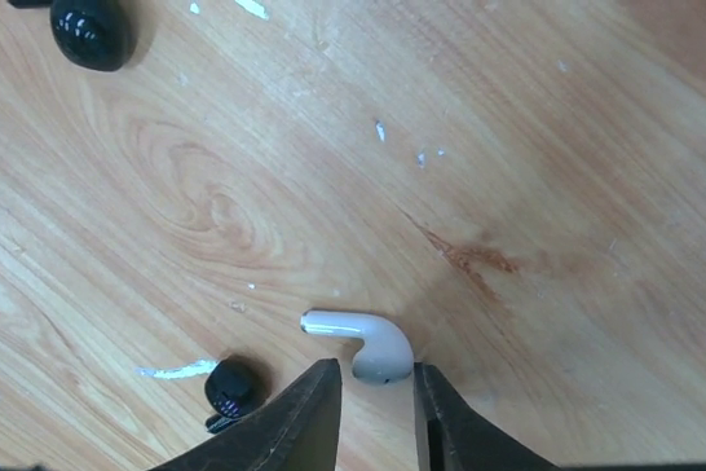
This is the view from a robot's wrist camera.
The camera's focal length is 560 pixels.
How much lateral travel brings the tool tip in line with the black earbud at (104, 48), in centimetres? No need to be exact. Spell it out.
six centimetres left
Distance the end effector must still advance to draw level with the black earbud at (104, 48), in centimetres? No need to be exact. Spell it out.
four centimetres
